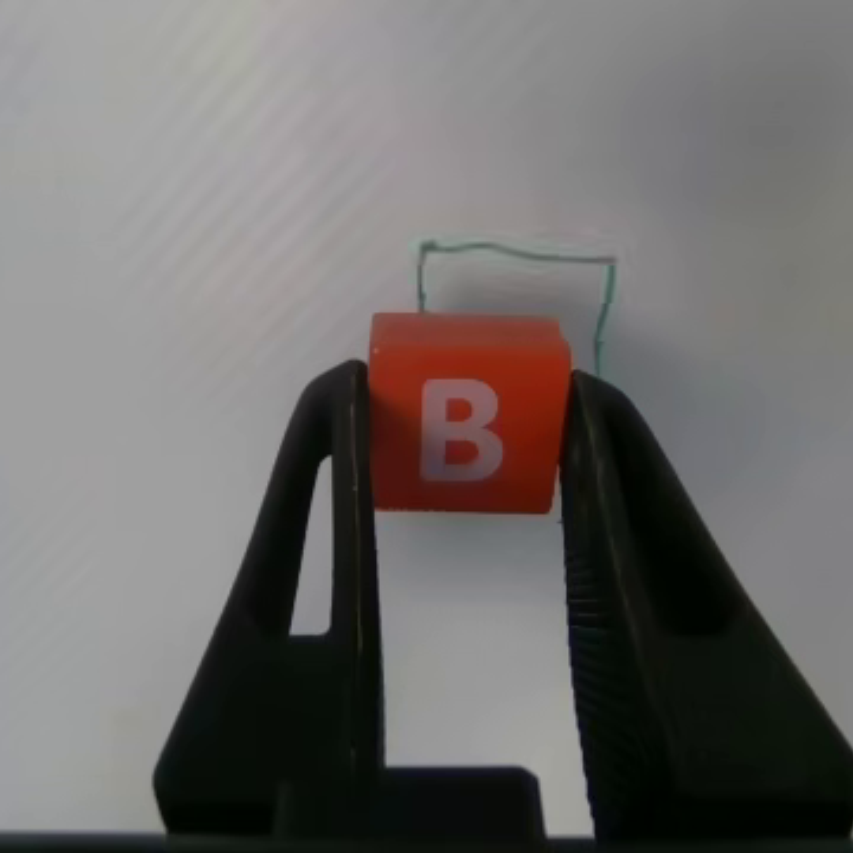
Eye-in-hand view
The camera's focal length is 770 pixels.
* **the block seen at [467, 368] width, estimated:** 3 centimetres.
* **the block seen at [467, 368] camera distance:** 11 centimetres.
